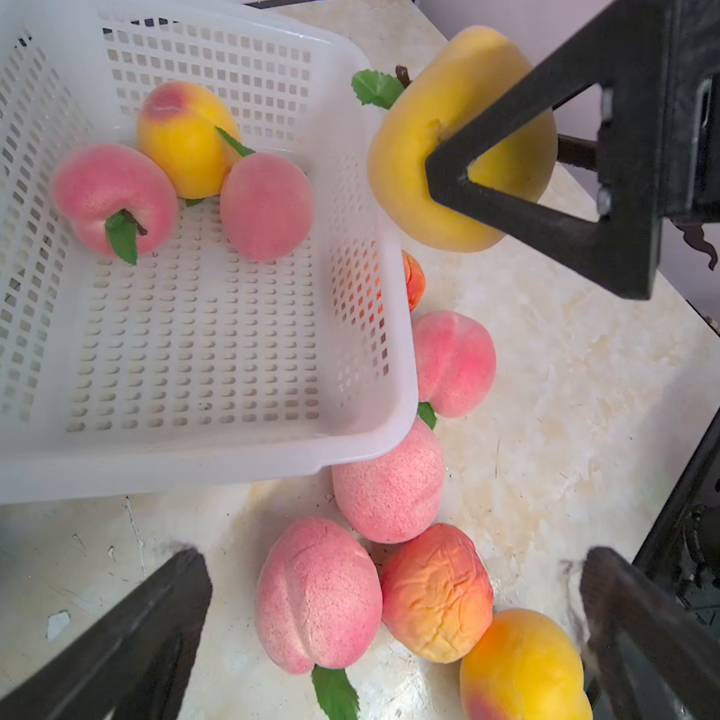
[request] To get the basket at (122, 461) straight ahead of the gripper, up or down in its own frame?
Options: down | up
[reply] down
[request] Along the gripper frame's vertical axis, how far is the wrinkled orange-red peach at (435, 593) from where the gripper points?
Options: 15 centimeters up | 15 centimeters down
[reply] 15 centimeters down
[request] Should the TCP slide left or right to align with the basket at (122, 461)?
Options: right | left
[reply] left
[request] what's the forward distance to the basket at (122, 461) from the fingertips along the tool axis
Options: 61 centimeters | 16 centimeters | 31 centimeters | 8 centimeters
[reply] 8 centimeters
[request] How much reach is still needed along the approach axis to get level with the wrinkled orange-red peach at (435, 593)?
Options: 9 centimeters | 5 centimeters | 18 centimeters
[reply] 9 centimeters
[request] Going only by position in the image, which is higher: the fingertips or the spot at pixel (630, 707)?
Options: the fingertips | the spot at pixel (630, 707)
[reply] the fingertips
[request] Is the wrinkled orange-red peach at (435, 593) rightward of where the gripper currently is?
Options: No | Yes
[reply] Yes
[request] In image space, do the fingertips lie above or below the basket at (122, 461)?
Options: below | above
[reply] below
